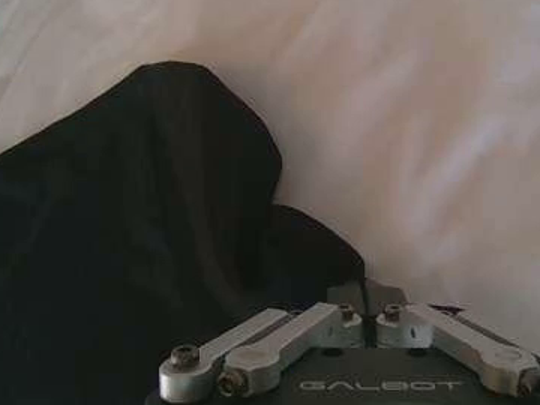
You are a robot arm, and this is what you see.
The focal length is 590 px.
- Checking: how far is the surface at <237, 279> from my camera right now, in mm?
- ~251 mm
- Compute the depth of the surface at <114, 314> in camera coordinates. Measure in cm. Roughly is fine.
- ~28 cm
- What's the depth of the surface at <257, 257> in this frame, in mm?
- ~250 mm
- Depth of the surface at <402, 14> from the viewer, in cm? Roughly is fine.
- ~25 cm
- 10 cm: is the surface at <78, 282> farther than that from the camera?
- yes
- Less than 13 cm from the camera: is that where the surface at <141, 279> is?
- no
